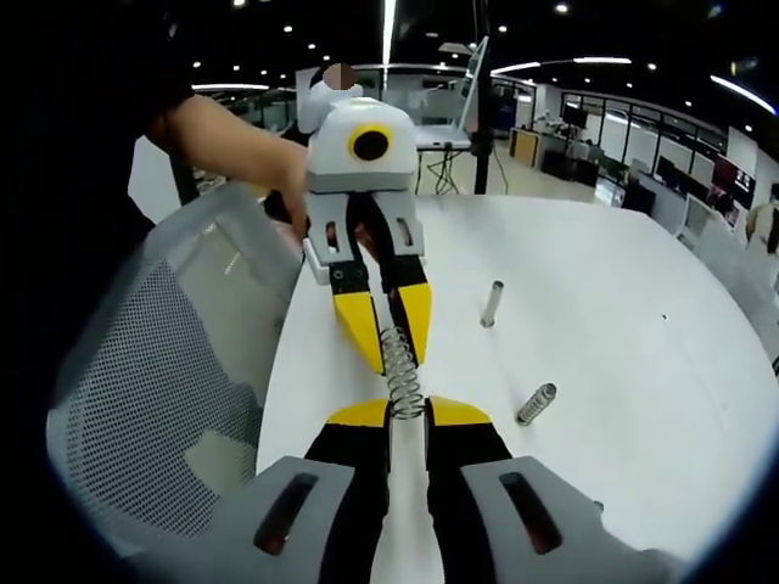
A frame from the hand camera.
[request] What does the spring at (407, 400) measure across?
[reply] roughly 0.6 inches
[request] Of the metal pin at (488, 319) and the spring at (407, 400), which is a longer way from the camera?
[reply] the metal pin
